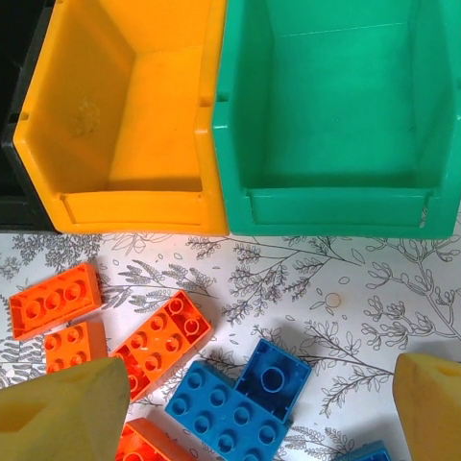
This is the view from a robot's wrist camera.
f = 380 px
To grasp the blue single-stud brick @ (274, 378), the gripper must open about 1.2 inches.
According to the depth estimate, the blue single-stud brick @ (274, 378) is 7.9 inches from the camera.
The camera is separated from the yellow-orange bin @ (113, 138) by 11.4 inches.
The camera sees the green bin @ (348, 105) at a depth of 10.2 inches.
